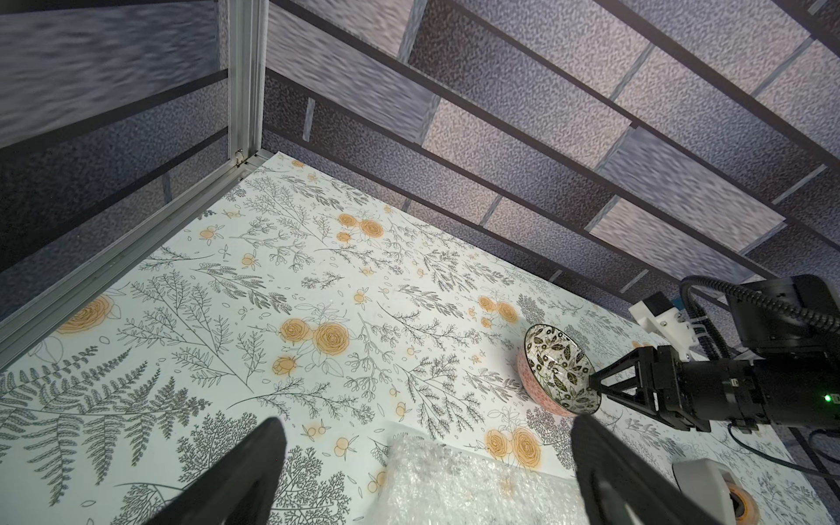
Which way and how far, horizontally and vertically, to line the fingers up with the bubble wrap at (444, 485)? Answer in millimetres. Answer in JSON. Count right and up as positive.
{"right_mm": 20, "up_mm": -221}
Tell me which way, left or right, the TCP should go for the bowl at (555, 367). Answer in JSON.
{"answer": "right"}
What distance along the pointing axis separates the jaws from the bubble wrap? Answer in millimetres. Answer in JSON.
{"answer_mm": 100}
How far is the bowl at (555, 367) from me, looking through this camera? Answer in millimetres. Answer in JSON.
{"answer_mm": 409}
